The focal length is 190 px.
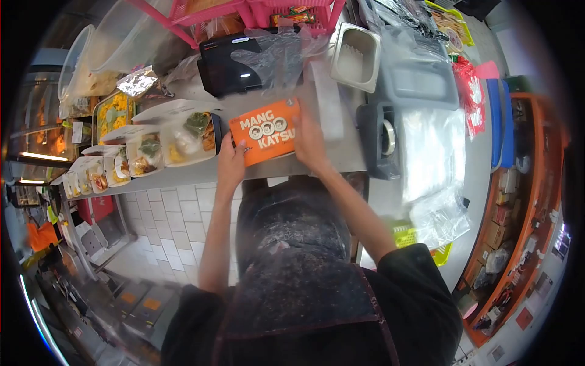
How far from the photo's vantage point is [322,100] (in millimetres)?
402

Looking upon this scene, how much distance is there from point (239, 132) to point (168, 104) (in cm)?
18.9

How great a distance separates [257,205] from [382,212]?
418 mm

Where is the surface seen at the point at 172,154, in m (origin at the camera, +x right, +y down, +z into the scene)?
(-0.349, -0.104, 0.474)

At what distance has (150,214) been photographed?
4.470 ft

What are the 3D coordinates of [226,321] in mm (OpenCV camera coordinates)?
(-69, 146, 161)

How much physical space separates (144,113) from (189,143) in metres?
0.158

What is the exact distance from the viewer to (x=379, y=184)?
1.829 feet

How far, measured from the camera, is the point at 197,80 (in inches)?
17.34

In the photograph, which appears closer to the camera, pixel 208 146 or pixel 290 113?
pixel 290 113

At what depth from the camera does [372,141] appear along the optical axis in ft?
1.471

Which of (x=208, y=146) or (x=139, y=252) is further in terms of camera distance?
(x=139, y=252)

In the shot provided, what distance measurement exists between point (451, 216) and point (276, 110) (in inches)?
26.33

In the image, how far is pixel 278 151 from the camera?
442 millimetres

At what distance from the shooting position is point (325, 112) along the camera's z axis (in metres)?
0.410

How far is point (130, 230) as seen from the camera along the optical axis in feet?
4.327

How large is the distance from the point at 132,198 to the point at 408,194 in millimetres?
1985

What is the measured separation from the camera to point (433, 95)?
0.365m

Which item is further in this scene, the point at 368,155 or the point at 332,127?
the point at 368,155

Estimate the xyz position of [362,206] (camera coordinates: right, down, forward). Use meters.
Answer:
(0.153, 0.036, 0.373)

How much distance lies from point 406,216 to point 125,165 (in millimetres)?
947
